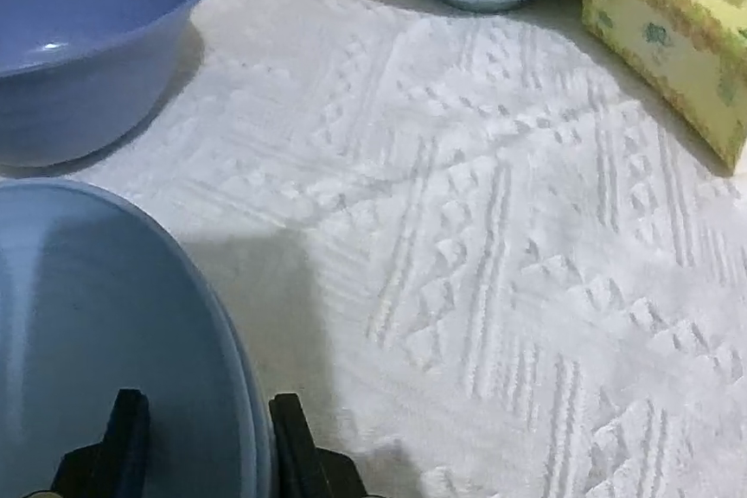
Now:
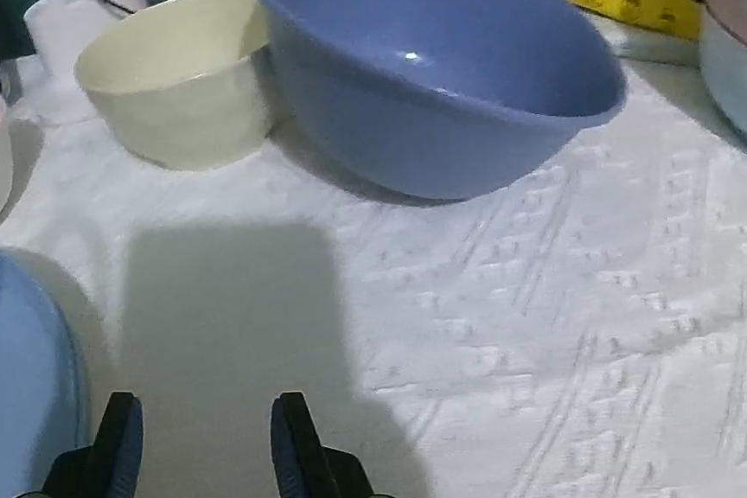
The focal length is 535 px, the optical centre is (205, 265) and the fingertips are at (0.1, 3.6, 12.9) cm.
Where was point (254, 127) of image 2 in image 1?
out of view
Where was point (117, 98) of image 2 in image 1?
out of view
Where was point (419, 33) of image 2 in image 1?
[37, 22]
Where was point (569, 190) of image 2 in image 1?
[214, 113]
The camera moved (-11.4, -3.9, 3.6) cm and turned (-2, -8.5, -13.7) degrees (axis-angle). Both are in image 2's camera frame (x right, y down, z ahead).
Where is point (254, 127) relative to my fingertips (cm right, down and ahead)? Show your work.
In image 1: out of view, so can't triangulate
Depth by eye ≈ 26.5 cm
Right of the camera ≈ 2.5 cm
Down from the camera ≈ -7.0 cm
Offset = (right, down, depth) - fingertips = (2.5, -7.0, 26.5) - (0.1, 3.6, 12.9) = (2.4, -10.6, 13.6) cm
Is that point where the fingertips would close? no
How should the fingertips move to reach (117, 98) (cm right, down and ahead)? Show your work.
In image 1: out of view, so can't triangulate
Depth by eye ≈ 23.8 cm
Right of the camera ≈ -4.1 cm
Down from the camera ≈ -7.7 cm
Offset = (right, down, depth) - fingertips = (-4.1, -7.7, 23.8) - (0.1, 3.6, 12.9) = (-4.2, -11.3, 10.9) cm
Is that point where the fingertips would close? no
